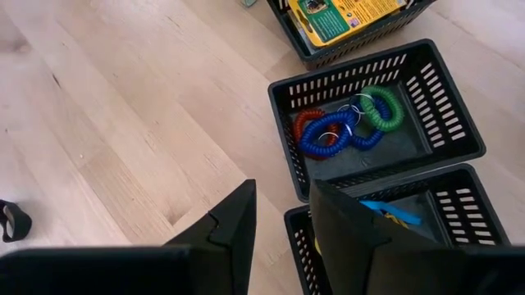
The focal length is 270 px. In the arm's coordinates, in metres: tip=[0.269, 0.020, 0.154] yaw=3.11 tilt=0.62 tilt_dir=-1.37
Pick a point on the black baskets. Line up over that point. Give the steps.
Black baskets: pixel (410, 144)
Where the gripper would land: (297, 201)
Offset right in the picture ≈ 0.114 m
Offset up in the picture ≈ 0.057 m
Picture right, in the arm's axes = (cos(yaw), sin(yaw)) = (cos(3.11), sin(3.11)) = (-1.000, 0.032)
Picture up, in the arm's axes = (-sin(yaw), cos(yaw)) = (-0.032, -1.000)
Move = offset right · picture right + offset up · picture up = 0.114 · (-1.000, 0.032) + 0.057 · (-0.032, -1.000) = (-0.116, -0.053) m
Goal = tip + move = (0.269, 0.020) + (-0.116, -0.053) = (0.153, -0.033) m
Length of the move = √((-0.116)² + (-0.053)²) = 0.128 m
Lined up already (within 0.02 m)? 0.128 ≥ 0.02, so no
